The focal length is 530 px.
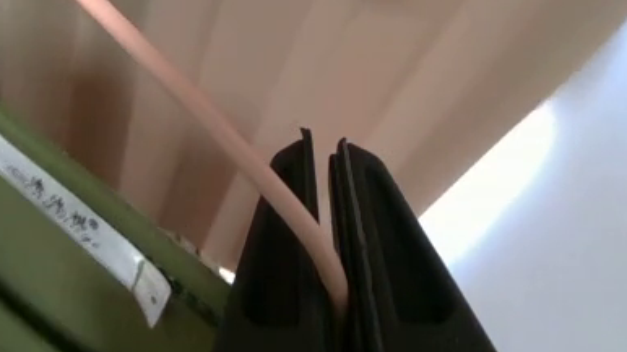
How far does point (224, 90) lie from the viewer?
0.69m

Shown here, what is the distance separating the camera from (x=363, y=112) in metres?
0.80

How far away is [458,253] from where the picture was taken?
2.983 feet

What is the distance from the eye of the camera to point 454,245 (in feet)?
3.01
